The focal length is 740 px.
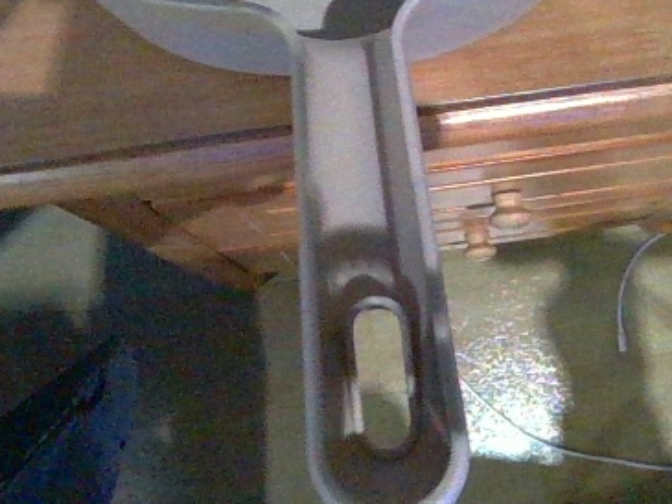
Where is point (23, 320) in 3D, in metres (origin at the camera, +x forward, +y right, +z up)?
(0.786, -0.329, -0.072)

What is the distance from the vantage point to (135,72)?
263 millimetres

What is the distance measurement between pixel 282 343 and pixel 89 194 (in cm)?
49.9

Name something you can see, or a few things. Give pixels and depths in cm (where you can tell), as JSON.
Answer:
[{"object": "handle", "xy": [370, 370]}, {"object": "drawers", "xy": [507, 208], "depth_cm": 42.2}]

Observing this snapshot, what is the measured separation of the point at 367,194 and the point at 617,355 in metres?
0.615

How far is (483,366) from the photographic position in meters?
0.729

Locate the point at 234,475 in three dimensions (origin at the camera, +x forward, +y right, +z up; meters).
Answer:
(0.741, -0.100, -0.221)

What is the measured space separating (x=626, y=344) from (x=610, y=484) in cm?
13.4

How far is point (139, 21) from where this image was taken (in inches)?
8.90

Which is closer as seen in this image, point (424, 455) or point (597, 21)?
point (424, 455)

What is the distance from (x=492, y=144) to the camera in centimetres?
27.6

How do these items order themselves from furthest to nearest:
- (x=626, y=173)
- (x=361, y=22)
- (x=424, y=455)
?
(x=626, y=173)
(x=361, y=22)
(x=424, y=455)

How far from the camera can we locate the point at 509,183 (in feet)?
1.241

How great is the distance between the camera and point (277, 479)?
0.737 meters

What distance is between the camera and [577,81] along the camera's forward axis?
25.4 cm

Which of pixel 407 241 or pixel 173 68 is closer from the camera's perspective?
pixel 407 241

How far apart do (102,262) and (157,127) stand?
56.4 cm

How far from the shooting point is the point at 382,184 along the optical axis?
6.95 inches
